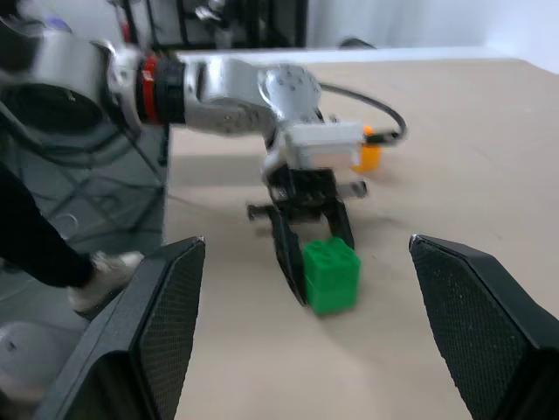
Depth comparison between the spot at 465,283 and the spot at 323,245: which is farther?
the spot at 323,245
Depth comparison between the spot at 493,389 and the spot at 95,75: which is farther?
the spot at 95,75
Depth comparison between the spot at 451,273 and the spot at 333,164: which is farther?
the spot at 333,164
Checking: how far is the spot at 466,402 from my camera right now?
7.4 cm
